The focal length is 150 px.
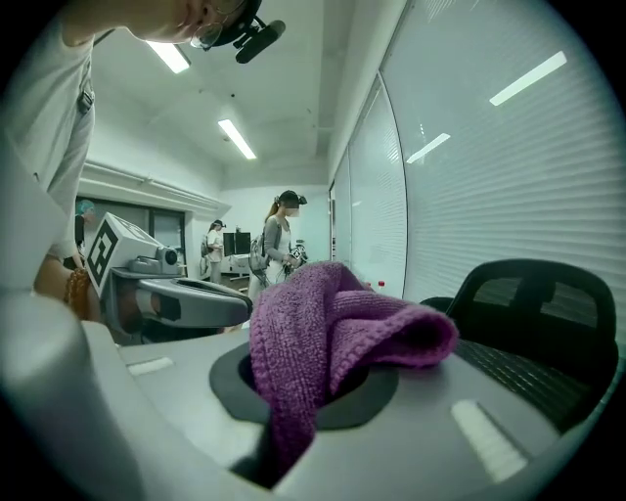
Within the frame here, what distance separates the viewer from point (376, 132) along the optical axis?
3.164 feet

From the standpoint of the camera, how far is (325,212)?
3972 mm

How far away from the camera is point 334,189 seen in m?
3.212

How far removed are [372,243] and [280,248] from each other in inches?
33.78

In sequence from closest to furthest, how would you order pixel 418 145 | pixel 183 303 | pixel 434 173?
pixel 183 303 → pixel 434 173 → pixel 418 145

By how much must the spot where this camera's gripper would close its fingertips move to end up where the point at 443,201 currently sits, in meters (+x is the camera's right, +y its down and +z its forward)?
(0.548, -0.244, 0.368)

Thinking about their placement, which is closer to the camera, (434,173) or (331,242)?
(434,173)

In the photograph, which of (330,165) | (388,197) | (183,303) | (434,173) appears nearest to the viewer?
(183,303)

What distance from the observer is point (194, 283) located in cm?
15.4

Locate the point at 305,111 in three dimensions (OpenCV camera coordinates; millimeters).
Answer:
(-122, -2521, 2149)

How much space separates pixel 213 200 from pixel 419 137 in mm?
4091

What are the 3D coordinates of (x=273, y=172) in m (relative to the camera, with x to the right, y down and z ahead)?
(-1.118, -2.150, 3.907)

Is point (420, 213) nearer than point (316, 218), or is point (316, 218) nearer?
point (420, 213)

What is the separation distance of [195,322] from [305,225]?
3.947 m

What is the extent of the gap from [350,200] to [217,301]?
6.529 feet

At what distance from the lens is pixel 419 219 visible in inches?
25.26

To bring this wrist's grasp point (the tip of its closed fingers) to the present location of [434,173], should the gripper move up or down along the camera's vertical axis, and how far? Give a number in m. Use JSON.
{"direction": "up", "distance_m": 0.377}

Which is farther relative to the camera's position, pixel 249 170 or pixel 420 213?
pixel 249 170

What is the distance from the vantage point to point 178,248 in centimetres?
300.9

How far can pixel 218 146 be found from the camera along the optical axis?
9.372ft

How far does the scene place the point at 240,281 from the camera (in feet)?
12.440

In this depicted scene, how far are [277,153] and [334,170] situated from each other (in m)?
1.890

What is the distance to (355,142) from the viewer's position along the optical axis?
1.494 meters

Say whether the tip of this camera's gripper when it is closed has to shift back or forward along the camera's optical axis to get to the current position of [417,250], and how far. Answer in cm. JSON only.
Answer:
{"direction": "forward", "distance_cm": 55.7}

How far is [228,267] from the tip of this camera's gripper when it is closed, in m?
4.758

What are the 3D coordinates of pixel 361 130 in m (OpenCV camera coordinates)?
(0.513, -1.220, 1.262)

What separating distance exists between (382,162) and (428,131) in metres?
0.489
